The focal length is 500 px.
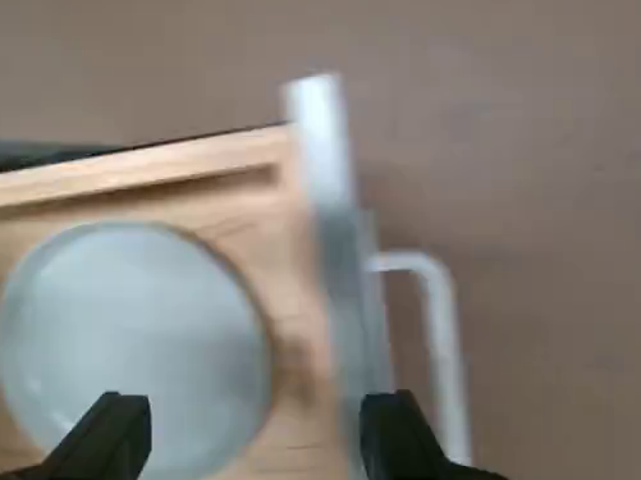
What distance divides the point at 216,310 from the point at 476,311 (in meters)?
0.281

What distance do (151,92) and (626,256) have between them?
467 millimetres

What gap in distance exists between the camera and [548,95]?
0.442 metres

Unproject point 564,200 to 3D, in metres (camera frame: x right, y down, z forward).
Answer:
(0.218, -0.035, 0.454)

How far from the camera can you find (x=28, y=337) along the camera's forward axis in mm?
304

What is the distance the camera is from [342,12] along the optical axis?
44.8cm

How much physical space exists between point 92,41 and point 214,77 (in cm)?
12.9

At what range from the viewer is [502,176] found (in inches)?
17.96

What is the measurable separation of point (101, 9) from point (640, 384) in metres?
0.623

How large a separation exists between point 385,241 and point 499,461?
9.86 inches

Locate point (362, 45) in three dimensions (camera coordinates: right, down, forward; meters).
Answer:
(0.037, -0.175, 0.450)

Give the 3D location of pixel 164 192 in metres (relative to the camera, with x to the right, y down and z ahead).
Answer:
(-0.095, -0.029, 0.295)

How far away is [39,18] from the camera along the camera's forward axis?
0.475 metres

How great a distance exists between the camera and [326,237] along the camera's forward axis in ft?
0.583

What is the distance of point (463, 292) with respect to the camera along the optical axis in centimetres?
47.6

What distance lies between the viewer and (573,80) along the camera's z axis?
438mm

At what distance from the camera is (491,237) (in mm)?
466

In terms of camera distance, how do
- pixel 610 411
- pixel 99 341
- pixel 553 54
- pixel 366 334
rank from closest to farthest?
pixel 366 334 → pixel 99 341 → pixel 553 54 → pixel 610 411

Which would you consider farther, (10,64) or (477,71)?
(10,64)

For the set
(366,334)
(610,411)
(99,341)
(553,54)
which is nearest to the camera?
(366,334)

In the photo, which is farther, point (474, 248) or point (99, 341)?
point (474, 248)

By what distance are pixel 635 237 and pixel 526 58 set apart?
0.186 metres
